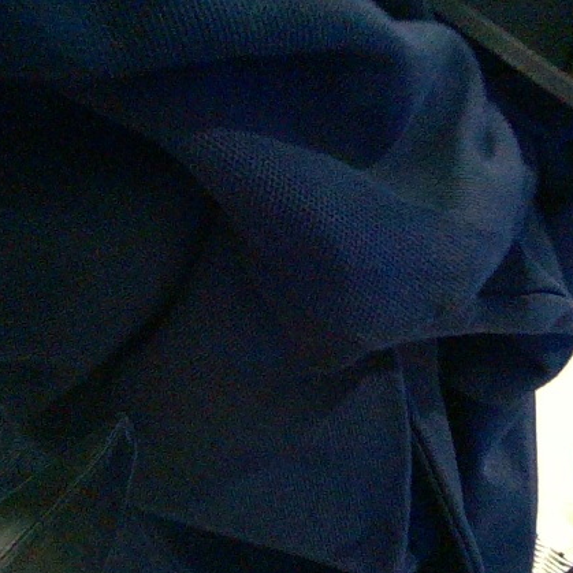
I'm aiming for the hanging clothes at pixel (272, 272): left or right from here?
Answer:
left
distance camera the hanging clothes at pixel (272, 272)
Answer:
8.3 centimeters
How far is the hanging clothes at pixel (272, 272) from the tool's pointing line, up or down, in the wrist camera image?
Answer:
up by 3.6 centimeters
